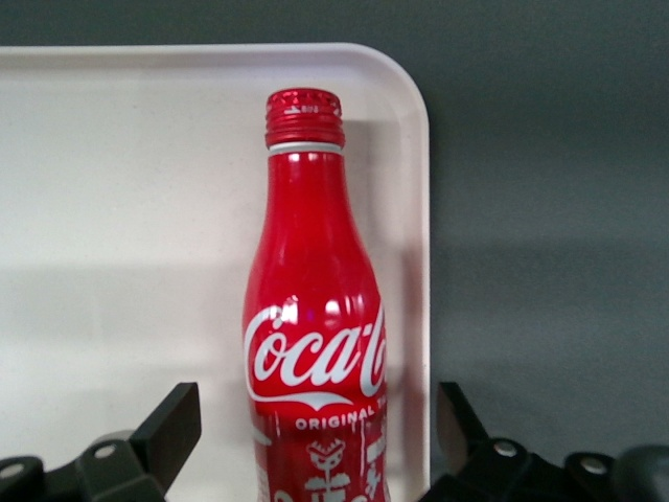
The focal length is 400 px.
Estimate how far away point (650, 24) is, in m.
0.183
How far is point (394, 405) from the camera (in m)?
0.187
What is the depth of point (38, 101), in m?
0.172
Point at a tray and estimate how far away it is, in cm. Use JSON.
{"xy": [133, 156], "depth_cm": 17.5}
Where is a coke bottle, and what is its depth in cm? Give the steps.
Pixel: (315, 328)
Edge pixels: (246, 297), (379, 294)
Span in pixels = √((379 - 246)² + (297 - 294)²) = 133 px
Physical span ≈ 4.6 cm
Distance = focal length × physical span / span in pixels = 400 × 4.6 / 133 = 13.8 cm
